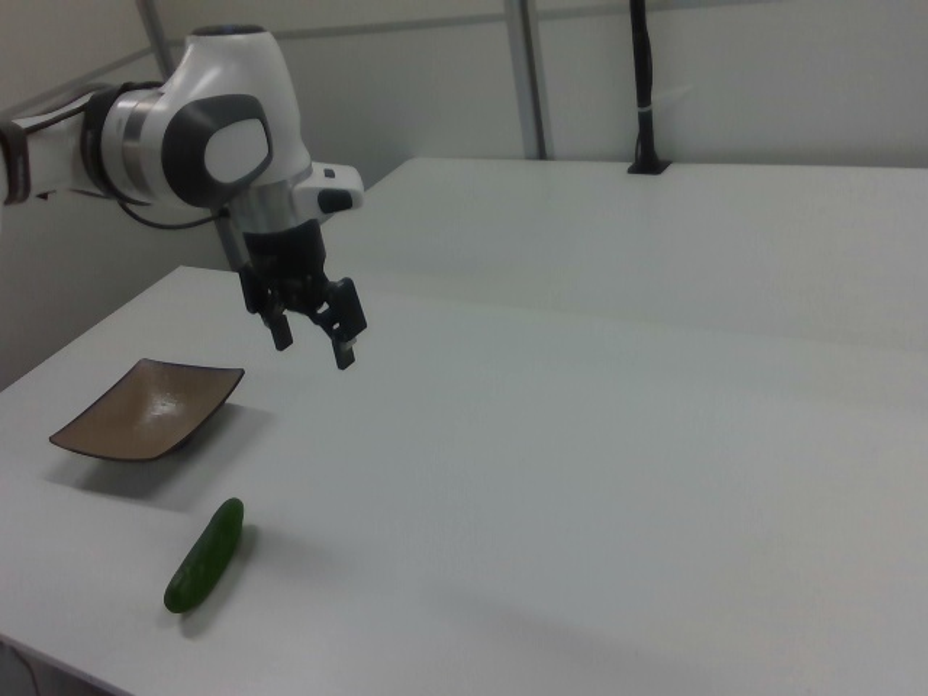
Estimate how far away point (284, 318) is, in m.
0.971
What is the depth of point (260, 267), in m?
0.866
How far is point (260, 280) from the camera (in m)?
0.936
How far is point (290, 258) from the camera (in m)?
0.855
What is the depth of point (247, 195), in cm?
81.1
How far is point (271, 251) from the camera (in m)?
0.850
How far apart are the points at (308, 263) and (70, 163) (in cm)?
22.9
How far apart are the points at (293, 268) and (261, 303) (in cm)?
11.8
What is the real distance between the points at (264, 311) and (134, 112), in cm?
27.9
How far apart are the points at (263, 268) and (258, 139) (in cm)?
15.3
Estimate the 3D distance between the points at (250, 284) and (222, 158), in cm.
23.4
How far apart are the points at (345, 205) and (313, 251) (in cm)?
6.0
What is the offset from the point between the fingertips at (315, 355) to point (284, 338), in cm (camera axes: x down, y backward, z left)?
-1.9, -1.7, 3.7
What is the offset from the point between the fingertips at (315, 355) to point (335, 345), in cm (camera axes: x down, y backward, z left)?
-1.1, 5.0, -2.9
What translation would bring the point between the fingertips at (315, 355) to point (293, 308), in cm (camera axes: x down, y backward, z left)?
-5.0, 4.3, 1.5
